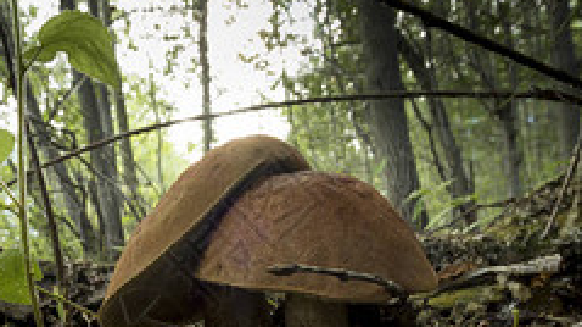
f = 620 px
<question>At what distance from the camera does the mushroom at (x=315, y=252) appear?</question>
<answer>343 mm from the camera.</answer>
